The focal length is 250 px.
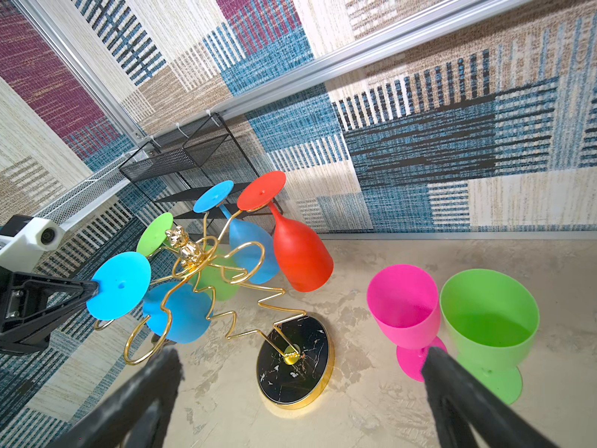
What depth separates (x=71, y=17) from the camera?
0.593m

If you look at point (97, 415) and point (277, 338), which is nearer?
point (97, 415)

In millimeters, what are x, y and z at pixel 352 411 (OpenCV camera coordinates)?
(84, 270, 390)

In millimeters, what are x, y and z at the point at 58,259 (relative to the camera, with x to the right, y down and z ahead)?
(-616, 84, 656)

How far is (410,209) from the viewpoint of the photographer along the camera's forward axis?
1.877ft

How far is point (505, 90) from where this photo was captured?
364mm

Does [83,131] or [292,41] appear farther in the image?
[83,131]

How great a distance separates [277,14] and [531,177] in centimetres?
49.8

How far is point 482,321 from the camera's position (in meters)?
0.312

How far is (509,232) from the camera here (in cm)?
47.7

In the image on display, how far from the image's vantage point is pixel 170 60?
55.8 cm

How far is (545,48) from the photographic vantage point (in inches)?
12.51

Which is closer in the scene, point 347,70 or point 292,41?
point 347,70

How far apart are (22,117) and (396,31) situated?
0.836 meters

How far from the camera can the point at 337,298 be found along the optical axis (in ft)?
1.787

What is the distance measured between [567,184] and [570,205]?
0.138 ft

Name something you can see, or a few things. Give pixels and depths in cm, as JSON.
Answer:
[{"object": "tabletop", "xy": [587, 291], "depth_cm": 36.2}]

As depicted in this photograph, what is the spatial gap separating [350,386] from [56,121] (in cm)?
90.1
